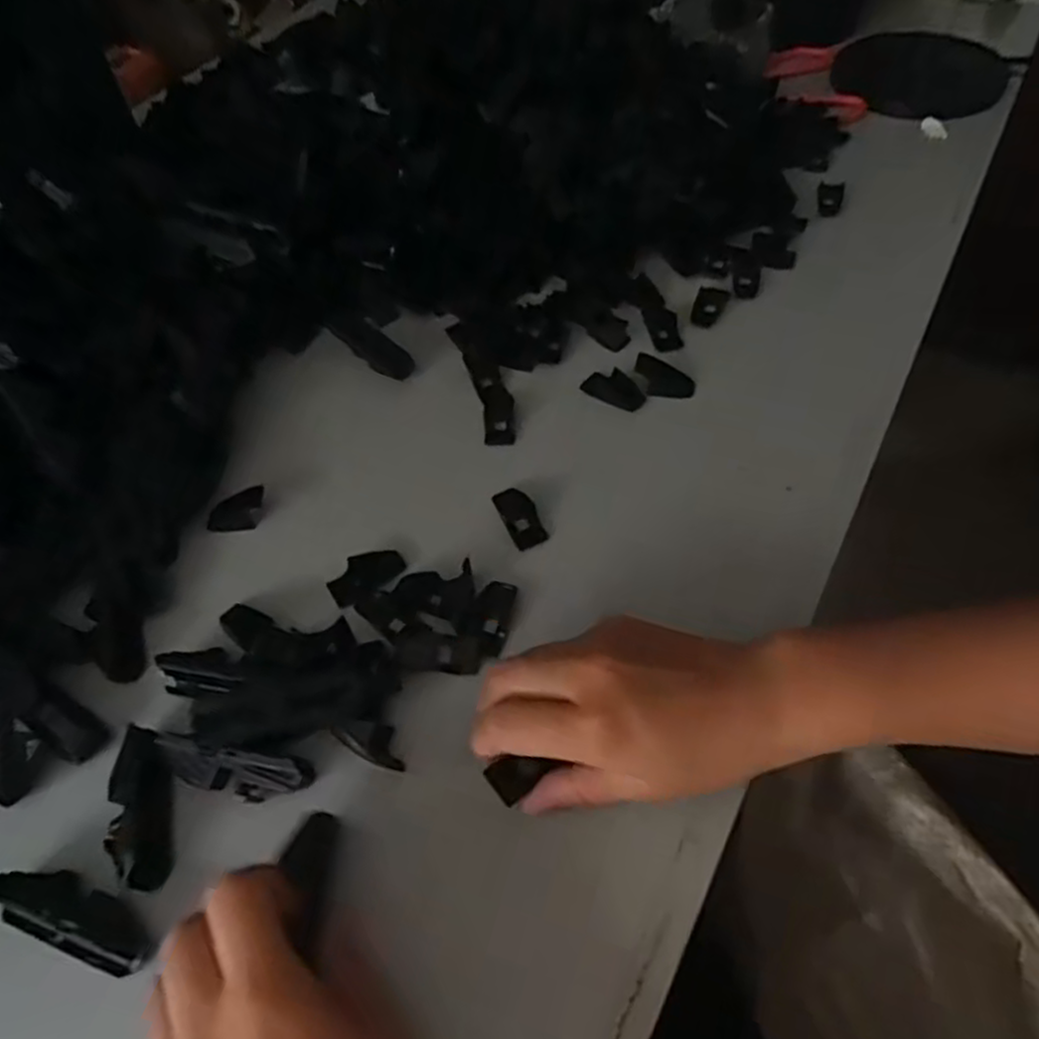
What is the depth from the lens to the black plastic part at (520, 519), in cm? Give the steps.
Opposite edges: (507, 489), (536, 546)
Actual size parallel to the image plane ~ 3.6 cm
Size in pixels = sqrt((536 - 507)**2 + (546 - 489)**2) = 64 px
Focal length ~ 770 px
Distance = focal length * actual size / size in pixels = 770 * 3.6 / 64 = 43.3 cm
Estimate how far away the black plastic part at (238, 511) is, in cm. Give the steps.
Opposite edges: (209, 512), (262, 512)
Actual size parallel to the image plane ~ 3.0 cm
Size in pixels = 262 - 209 = 53 px
Distance = focal length * actual size / size in pixels = 770 * 3.0 / 53 = 43.6 cm
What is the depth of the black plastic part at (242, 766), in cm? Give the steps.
Opposite edges: (160, 748), (314, 777)
Actual size parallel to the image plane ~ 7.1 cm
Size in pixels = sqrt((314 - 160)**2 + (777 - 748)**2) = 157 px
Distance = focal length * actual size / size in pixels = 770 * 7.1 / 157 = 34.8 cm
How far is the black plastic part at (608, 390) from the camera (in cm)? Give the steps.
Opposite edges: (589, 376), (645, 401)
Actual size parallel to the image plane ~ 3.9 cm
Size in pixels = sqrt((645 - 589)**2 + (401 - 376)**2) = 61 px
Distance = focal length * actual size / size in pixels = 770 * 3.9 / 61 = 49.2 cm
